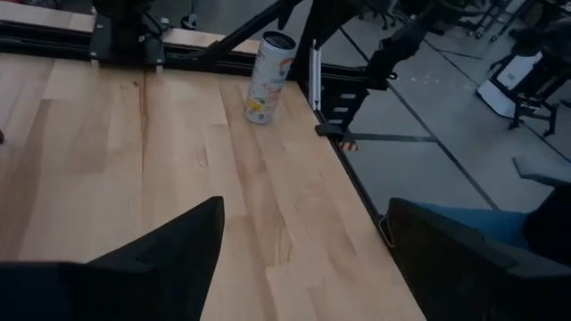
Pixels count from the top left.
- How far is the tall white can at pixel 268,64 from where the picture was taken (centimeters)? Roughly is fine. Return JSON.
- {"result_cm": 46}
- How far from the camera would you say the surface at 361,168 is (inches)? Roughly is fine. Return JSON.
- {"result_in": 74}
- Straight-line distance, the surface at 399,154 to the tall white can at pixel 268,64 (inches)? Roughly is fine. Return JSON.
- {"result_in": 74}
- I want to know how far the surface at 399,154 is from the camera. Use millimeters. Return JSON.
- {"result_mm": 2140}
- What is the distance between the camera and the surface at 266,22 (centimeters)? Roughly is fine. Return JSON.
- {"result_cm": 57}
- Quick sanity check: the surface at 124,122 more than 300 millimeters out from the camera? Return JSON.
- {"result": true}
